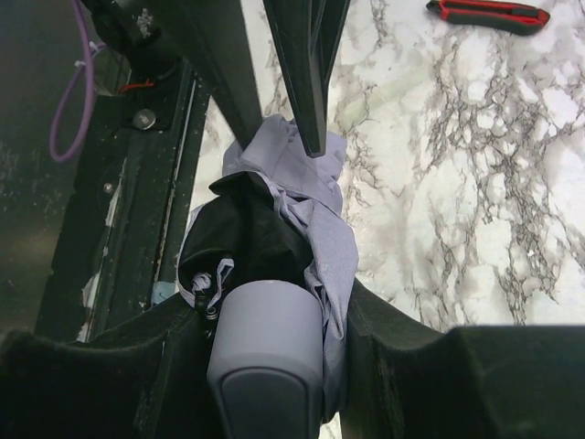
**Which is the closer of the two, pixel (307, 340) or pixel (105, 313)?**
pixel (307, 340)

**Let me know the depth of pixel (368, 149). Report lengths in meters.**
0.448

**Camera distance of pixel (206, 351) in meters?**
0.087

**What is the Euclidean distance between pixel (262, 290) and pixel (206, 351) in meters?**
0.020

**In the actual world, pixel (307, 340) is how far from pixel (105, 313) in meters?**
0.399

